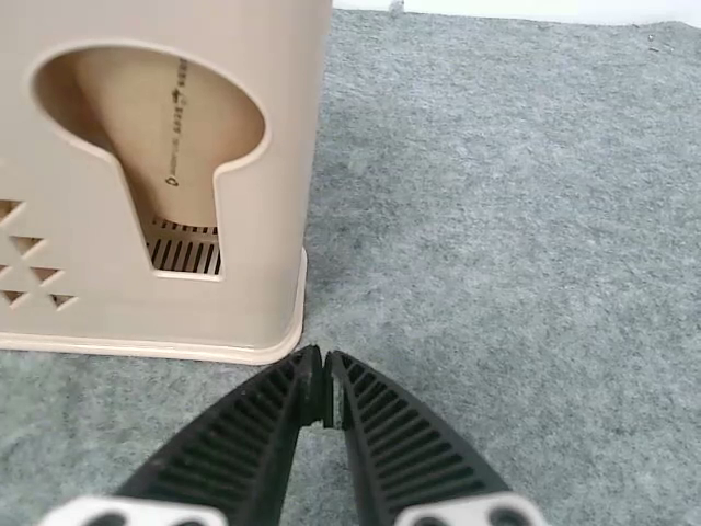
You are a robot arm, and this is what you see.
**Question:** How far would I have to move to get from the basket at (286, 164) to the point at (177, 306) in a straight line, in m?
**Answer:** about 0.065 meters

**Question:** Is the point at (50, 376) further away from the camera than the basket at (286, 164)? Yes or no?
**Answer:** yes

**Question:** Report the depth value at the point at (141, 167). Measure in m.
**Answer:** about 0.122 meters

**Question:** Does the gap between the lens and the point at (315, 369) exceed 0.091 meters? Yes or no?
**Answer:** yes

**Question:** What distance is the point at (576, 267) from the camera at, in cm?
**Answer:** about 22.6 centimeters

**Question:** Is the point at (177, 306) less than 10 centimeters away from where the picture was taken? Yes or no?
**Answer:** no

